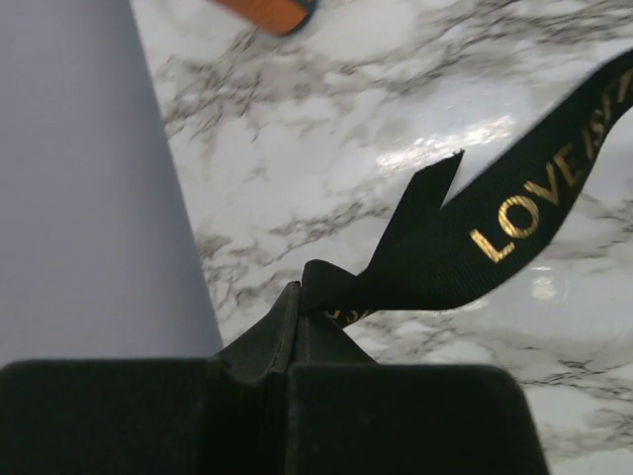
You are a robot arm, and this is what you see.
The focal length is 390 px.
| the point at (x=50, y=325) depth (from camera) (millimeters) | 265 |
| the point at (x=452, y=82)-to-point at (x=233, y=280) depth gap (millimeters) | 101 |
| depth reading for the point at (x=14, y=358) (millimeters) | 244 |
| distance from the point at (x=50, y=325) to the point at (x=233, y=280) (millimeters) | 138 |
